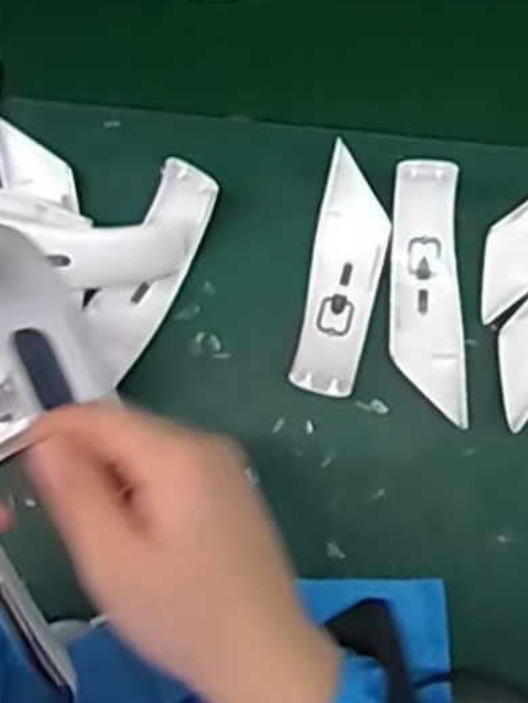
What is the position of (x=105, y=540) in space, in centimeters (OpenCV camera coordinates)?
(-5.6, 6.7, 33.4)

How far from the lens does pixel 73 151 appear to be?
0.67 m

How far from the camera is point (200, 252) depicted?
2.154 ft

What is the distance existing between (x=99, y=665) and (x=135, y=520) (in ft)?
0.59

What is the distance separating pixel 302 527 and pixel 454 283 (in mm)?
203

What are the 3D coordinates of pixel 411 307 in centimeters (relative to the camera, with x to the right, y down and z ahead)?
(10.7, -3.2, 63.2)

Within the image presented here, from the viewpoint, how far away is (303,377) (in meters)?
0.59

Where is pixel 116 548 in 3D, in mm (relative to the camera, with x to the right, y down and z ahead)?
(-52, 70, 331)

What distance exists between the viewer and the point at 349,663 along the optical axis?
0.35 meters

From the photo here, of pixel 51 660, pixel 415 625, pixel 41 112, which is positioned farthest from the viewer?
pixel 41 112

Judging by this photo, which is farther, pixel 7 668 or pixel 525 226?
pixel 525 226

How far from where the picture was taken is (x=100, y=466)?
340 mm

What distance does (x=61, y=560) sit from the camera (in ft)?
2.13

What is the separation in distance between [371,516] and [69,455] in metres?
0.32

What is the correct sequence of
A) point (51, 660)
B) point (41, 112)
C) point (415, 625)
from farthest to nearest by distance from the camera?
point (41, 112), point (415, 625), point (51, 660)

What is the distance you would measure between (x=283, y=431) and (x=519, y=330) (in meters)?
0.18

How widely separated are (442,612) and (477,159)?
323 mm

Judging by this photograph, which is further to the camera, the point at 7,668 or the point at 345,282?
the point at 345,282

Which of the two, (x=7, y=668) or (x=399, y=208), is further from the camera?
(x=399, y=208)

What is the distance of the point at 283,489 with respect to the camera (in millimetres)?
626

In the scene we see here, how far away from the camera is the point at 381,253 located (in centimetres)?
62.9

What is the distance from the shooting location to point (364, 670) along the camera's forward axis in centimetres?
35.1

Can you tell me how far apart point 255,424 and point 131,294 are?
13.1cm
